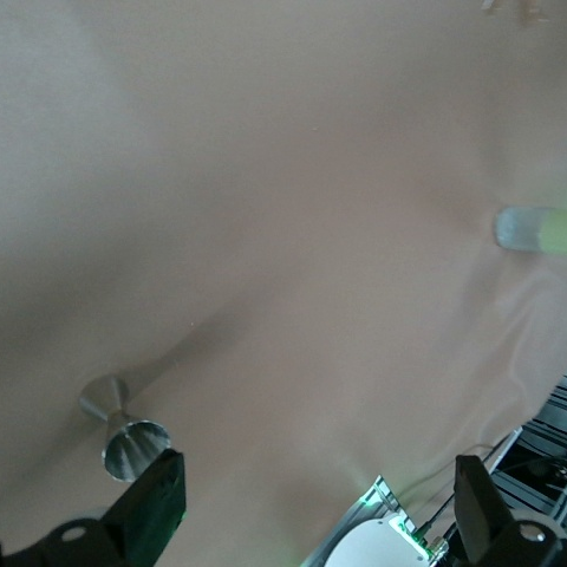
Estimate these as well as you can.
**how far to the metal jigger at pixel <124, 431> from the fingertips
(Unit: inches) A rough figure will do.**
10

